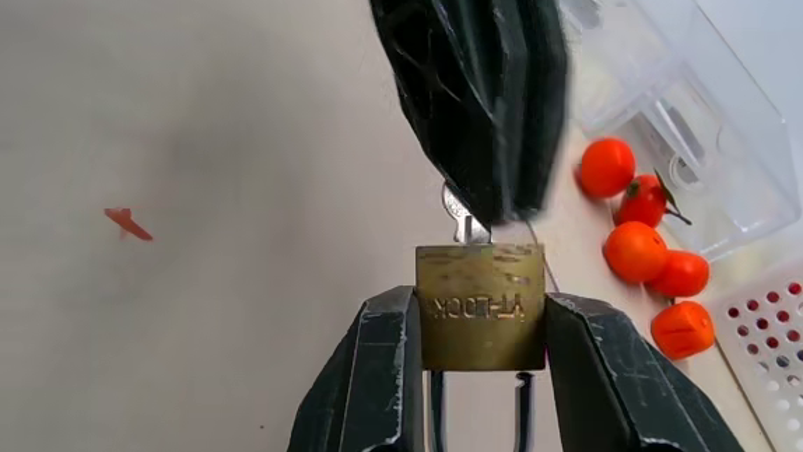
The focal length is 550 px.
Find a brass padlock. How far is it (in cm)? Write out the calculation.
Pixel: (480, 293)
Opposite edges: (480, 245), (480, 370)
Span in pixels = 370 - 245 = 125 px
Real span: about 2.4 cm
Distance = focal length * real span / span in pixels = 550 * 2.4 / 125 = 10.6 cm
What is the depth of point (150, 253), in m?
0.168
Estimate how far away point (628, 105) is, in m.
0.409
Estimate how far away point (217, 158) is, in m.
0.201
